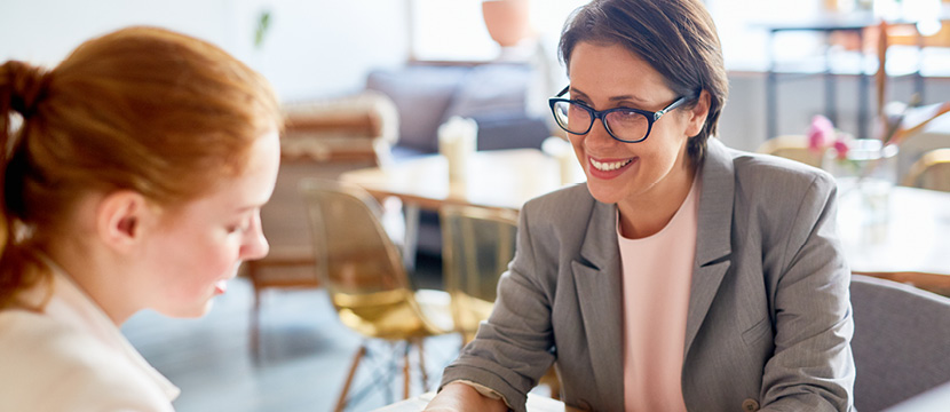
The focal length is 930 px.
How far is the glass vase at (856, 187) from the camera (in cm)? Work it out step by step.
Edge pixels: (863, 138), (863, 225)
Physical size ~ 21.5 cm
Size in the image = 225 - 138 = 87 px
Depth = focal length * physical size / size in the image = 930 * 21.5 / 87 = 229.8 cm
